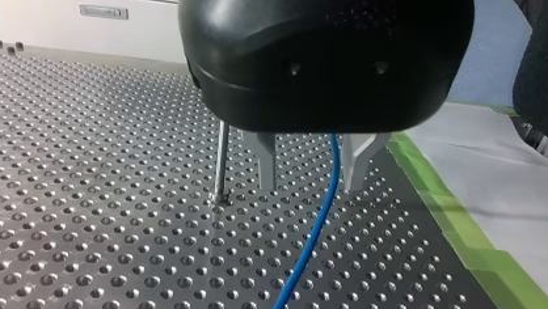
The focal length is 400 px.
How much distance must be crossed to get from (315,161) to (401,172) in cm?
9.8

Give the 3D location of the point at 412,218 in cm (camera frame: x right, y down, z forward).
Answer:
(12.6, 5.8, 35.9)

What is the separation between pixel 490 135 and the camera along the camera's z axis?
64.1cm

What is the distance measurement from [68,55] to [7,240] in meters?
0.441

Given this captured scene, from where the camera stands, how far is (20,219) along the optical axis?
287mm

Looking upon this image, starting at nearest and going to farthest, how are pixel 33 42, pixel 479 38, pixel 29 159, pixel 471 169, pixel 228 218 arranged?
pixel 228 218 → pixel 29 159 → pixel 471 169 → pixel 479 38 → pixel 33 42

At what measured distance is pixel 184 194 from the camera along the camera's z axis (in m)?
0.339

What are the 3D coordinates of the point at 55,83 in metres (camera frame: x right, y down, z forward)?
(-0.279, -0.091, 0.520)

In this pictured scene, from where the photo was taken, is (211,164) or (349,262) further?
(211,164)

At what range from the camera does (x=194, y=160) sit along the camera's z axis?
396mm

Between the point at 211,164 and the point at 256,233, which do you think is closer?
the point at 256,233

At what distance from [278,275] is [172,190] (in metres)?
0.127

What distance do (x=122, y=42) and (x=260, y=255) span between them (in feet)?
3.197

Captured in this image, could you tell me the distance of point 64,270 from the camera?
0.815 ft

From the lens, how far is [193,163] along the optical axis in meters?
0.390

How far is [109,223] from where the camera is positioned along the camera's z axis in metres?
0.299

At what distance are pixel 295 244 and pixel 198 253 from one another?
0.075m

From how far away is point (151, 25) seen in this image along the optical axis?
1084 mm

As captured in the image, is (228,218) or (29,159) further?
(29,159)

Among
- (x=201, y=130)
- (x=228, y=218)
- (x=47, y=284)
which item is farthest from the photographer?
(x=201, y=130)

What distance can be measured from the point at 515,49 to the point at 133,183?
3.112 feet

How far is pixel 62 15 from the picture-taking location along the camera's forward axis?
1.048 meters

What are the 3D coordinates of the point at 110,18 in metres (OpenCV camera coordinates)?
(-0.426, -0.354, 1.065)
